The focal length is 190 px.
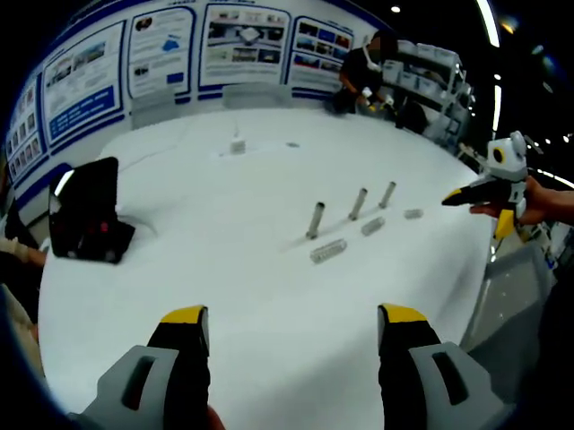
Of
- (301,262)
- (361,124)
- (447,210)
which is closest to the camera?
(301,262)

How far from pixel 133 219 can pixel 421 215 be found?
574 mm

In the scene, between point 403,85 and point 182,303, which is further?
point 403,85

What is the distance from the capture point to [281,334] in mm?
168

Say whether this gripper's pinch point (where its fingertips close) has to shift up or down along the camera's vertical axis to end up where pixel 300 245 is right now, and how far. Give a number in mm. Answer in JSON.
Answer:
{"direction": "up", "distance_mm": 22}

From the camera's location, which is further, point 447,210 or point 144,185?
point 447,210

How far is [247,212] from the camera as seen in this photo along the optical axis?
0.966 ft

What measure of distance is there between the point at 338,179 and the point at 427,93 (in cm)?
249.2

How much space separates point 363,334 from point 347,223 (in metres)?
0.18

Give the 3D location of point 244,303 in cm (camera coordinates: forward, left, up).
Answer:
(18.9, 5.0, -9.1)

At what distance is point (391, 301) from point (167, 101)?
1987mm

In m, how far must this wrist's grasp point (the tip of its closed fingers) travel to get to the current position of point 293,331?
0.08

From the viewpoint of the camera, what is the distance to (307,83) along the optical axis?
6.488 ft

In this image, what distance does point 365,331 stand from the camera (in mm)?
174

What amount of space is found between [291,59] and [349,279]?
7.934 ft

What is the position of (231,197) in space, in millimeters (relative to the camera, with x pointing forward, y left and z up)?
(316, 100, 38)

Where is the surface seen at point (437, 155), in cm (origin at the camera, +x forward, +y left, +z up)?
(90.4, -94.6, 41.2)

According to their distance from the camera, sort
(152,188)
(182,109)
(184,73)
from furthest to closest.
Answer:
(182,109) → (184,73) → (152,188)

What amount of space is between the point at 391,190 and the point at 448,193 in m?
0.41

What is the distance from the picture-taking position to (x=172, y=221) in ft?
0.85

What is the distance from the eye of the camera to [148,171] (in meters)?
0.36

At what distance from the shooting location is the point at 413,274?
9.37 inches

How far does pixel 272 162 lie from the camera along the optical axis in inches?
16.87

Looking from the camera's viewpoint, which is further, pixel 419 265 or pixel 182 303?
pixel 419 265

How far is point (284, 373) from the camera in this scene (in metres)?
0.14

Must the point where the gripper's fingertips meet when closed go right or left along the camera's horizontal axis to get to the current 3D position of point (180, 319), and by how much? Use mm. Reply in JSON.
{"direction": "left", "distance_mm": 62}

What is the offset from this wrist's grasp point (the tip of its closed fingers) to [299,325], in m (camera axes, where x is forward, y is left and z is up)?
(0.062, -0.006, -0.053)
